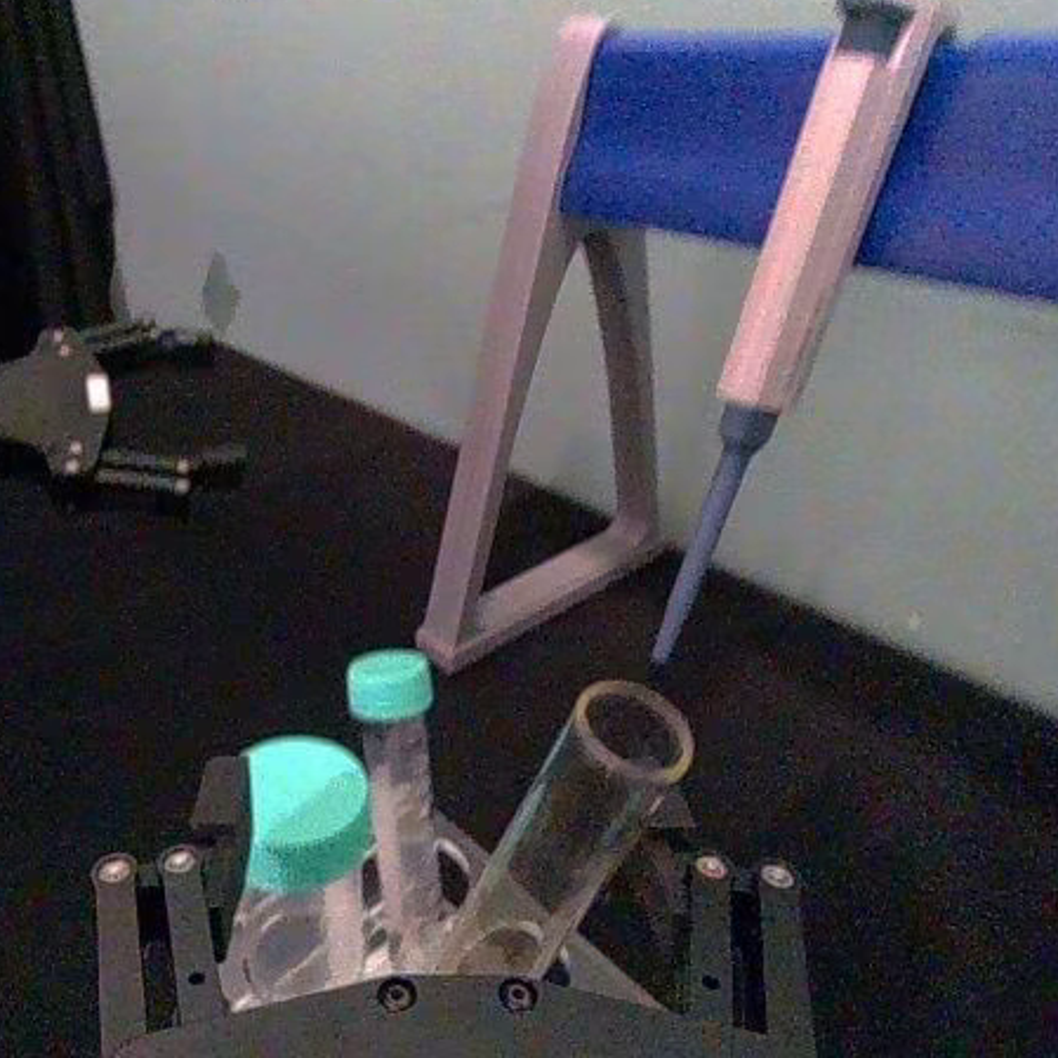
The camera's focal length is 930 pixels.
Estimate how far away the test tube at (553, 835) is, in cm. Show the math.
Real size: about 1.7 cm
Opposite edges: (516, 814), (613, 868)
Size in pixels = sqrt((613 - 516)^2 + (868 - 814)^2) = 111 px
Depth = focal length * real size / size in pixels = 930 * 1.7 / 111 = 14.2 cm
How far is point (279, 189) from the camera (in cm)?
73.0
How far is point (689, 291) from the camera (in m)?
0.48
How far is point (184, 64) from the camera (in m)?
0.77
